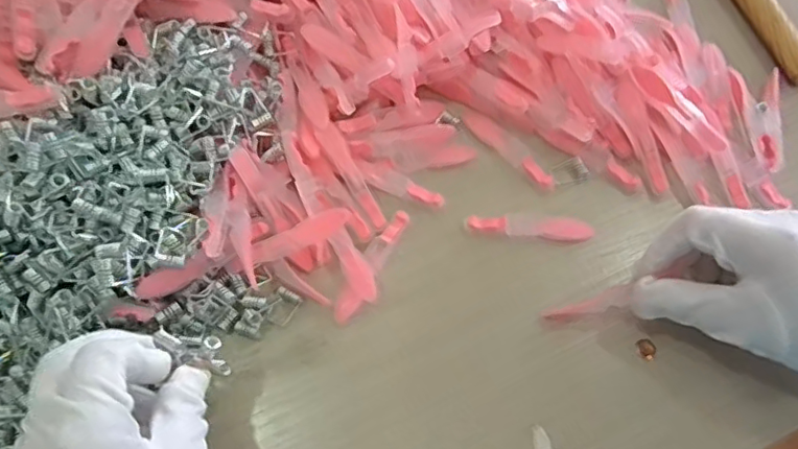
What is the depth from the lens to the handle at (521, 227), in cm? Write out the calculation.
Opposite edges: (465, 225), (594, 231)
Actual size across the line of sight ≈ 7.8 cm
Size in the image = √((594 - 465)² + (231 - 225)²) = 129 px
Focal length ≈ 590 px
Distance = focal length · actual size / size in the image = 590 · 7.8 / 129 = 35.7 cm
